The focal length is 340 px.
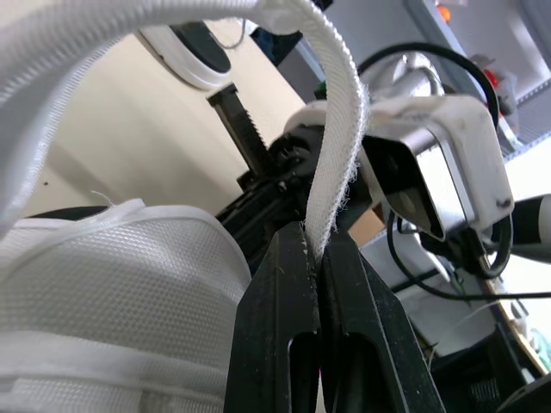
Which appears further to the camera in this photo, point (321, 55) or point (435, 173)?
point (435, 173)

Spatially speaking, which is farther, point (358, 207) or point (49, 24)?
point (358, 207)

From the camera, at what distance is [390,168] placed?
122 millimetres

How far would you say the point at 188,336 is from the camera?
91mm

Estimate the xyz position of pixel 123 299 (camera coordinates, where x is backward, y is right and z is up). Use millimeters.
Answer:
(-88, -40, -24)

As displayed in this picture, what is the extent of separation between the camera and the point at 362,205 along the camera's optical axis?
0.155m

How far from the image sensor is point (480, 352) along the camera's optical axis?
0.425 metres

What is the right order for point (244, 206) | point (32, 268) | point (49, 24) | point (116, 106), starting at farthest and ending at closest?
point (116, 106), point (244, 206), point (32, 268), point (49, 24)

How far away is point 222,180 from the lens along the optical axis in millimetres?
258

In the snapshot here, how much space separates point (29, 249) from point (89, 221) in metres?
0.015

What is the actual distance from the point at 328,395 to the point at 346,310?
16mm

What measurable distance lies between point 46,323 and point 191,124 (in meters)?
0.210

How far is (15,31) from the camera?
0.063 m

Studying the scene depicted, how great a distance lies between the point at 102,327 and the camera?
0.269ft

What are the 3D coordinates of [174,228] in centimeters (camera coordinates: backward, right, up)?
(-10.5, -3.2, -0.7)

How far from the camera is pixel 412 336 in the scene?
0.198 ft

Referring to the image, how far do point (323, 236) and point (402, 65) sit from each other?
14.1 cm

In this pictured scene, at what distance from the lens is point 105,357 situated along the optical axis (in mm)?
78

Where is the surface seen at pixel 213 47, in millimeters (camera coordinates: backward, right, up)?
(-321, -60, 153)

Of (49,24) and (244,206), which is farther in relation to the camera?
(244,206)

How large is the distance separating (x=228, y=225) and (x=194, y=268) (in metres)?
0.036

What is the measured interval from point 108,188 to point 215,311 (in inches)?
4.06

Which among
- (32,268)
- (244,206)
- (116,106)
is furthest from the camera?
(116,106)
